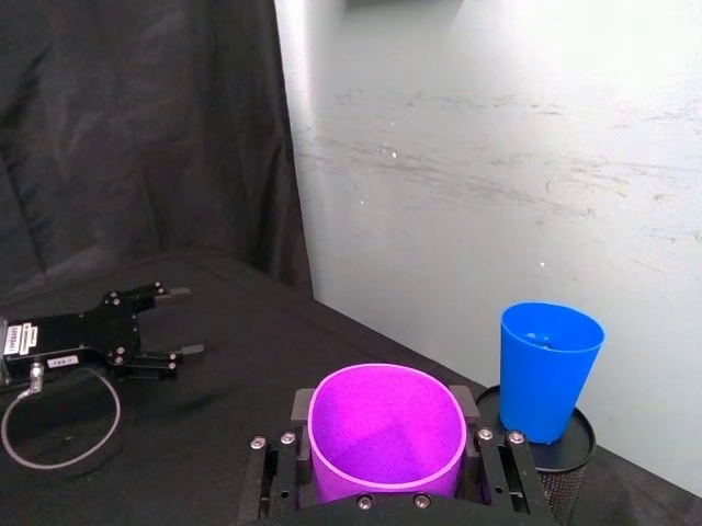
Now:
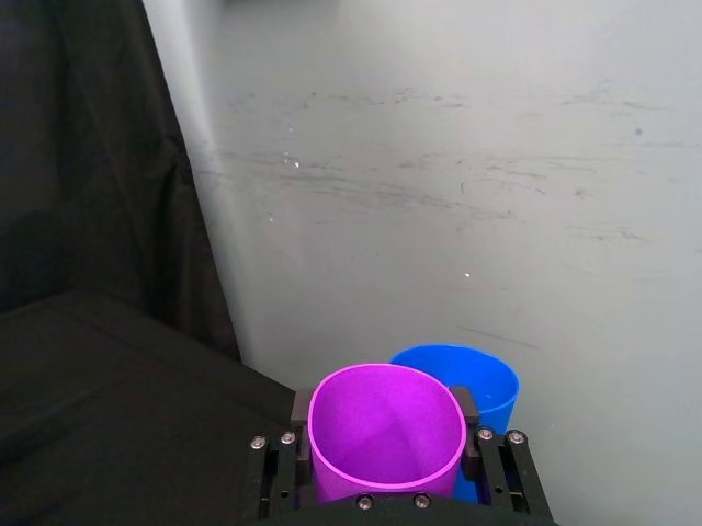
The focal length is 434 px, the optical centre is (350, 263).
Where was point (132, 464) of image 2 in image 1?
[271, 373]
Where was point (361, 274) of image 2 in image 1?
[441, 256]
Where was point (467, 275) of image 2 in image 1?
[542, 264]
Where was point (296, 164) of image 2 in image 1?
[393, 155]
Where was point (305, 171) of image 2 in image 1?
[401, 161]
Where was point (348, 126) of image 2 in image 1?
[447, 124]
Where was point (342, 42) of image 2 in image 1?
[452, 50]
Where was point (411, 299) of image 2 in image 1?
[486, 282]
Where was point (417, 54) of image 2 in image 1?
[521, 66]
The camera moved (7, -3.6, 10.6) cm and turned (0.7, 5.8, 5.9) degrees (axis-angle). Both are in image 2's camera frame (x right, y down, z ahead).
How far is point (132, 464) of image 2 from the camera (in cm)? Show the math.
Same point in image 1: (271, 373)
Lens distortion: small
With the camera's turn undone = (271, 373) rotated by (-0.7, -5.8, -5.9) degrees = (237, 391)
Disparity in x = 237 - 132 = 105 px
Pixels from centre = 237 - 350 = -113 px
Depth = (focal length * move right - pixels from centre * move ahead) / disparity = (434 * 7 - (-113) * 10.6) / 105 = (3038 - (-1197.8)) / 105 = 4235.8 / 105 = 40.3 cm
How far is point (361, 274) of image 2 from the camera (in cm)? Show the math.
Same point in image 1: (441, 256)
Lens distortion: small
With the camera's turn undone = (441, 256) rotated by (-0.7, -5.8, -5.9) degrees = (395, 254)
Disparity in x = 395 - 361 = 34 px
Pixels from centre = 395 - 350 = 45 px
Depth = (focal length * move right - pixels from centre * move ahead) / disparity = (434 * 7 - 45 * 10.6) / 34 = (3038 - 477) / 34 = 2561 / 34 = 75.3 cm
